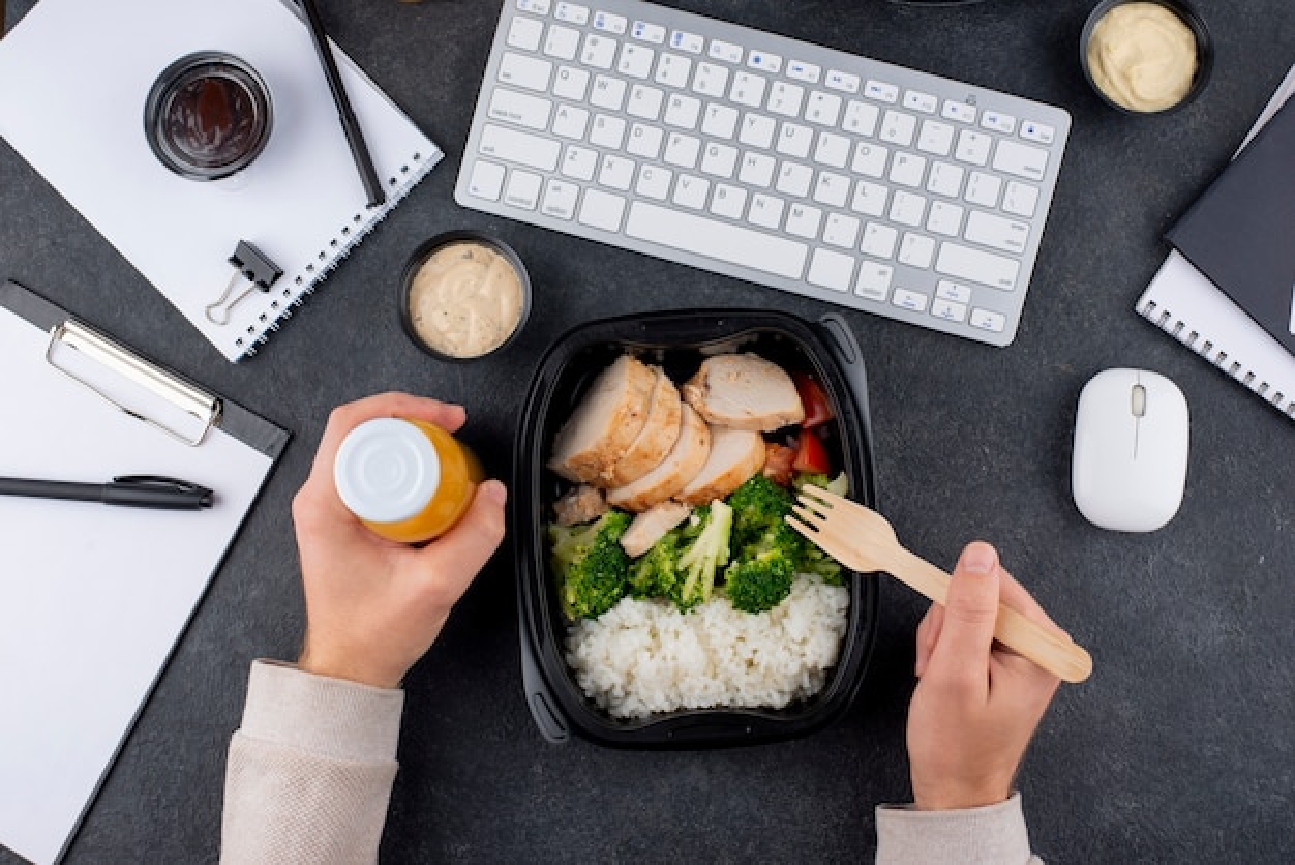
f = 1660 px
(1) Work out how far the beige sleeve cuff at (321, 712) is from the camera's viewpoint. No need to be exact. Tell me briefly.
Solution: I'd say 0.78 metres.
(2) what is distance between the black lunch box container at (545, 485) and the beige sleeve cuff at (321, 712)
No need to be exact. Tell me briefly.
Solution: Roughly 0.15 metres.
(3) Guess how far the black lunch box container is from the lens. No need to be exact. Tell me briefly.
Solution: Estimated at 0.82 metres.
